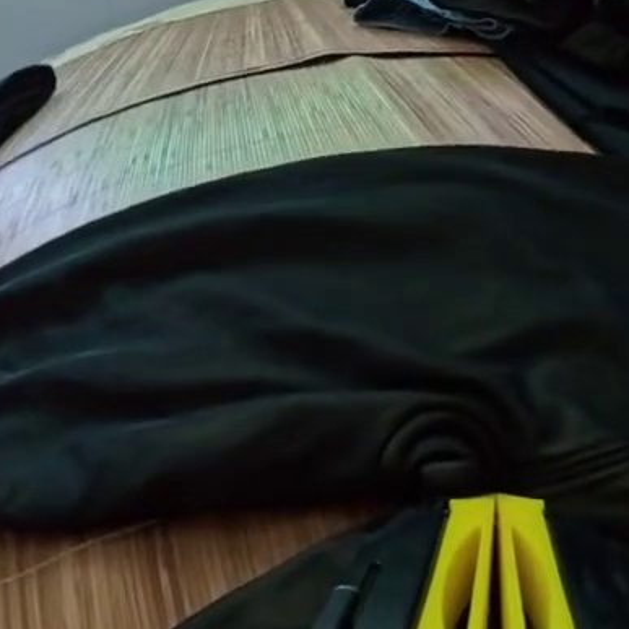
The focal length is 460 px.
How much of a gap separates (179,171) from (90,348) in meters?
0.235

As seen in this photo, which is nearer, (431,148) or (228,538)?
(228,538)

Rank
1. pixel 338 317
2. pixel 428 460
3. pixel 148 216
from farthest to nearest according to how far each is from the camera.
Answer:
pixel 148 216, pixel 338 317, pixel 428 460

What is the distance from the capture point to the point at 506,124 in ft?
1.416

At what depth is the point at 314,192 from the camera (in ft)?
0.941

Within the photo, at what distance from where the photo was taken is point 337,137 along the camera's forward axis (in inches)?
16.70

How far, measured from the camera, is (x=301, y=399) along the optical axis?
185mm

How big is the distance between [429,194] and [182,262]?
0.467 ft

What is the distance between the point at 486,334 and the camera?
0.203 meters

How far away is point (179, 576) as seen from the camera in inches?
6.78

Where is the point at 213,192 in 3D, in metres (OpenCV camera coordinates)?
(-0.064, -0.077, 0.298)

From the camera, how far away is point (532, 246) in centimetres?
24.7

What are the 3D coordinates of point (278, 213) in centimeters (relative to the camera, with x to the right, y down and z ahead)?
(-2.1, -5.6, 27.2)

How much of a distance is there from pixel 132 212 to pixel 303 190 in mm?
106

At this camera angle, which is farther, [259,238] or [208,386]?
[259,238]

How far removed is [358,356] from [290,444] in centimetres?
4.8

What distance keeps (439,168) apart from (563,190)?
8.0cm

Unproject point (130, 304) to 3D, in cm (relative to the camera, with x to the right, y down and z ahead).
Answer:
(-9.9, -1.1, 25.5)

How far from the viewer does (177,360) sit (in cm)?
21.4

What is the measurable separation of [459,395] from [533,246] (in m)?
0.119

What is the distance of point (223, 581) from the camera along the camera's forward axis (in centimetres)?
16.8

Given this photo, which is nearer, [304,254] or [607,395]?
[607,395]

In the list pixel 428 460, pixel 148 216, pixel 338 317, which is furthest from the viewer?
pixel 148 216
